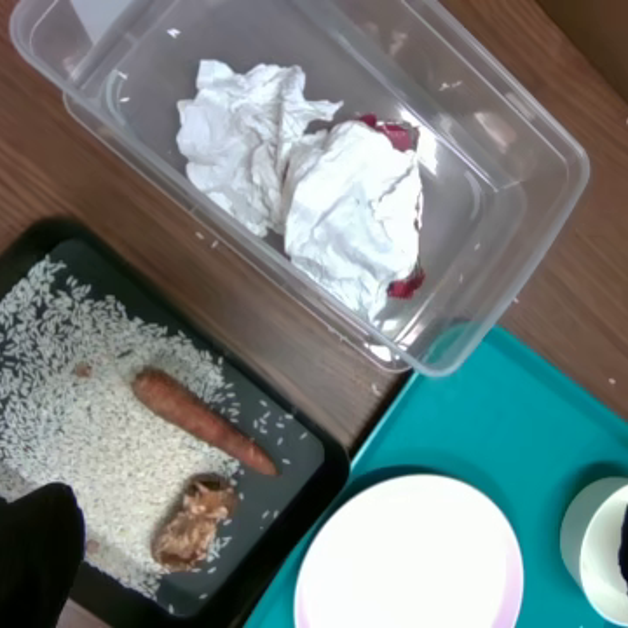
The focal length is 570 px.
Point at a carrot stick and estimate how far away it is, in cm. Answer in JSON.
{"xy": [164, 395], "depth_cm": 38.4}
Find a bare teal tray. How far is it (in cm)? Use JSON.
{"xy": [498, 426], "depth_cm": 47.3}
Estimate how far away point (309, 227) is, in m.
0.383
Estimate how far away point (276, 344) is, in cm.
42.8
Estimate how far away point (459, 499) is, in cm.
45.1
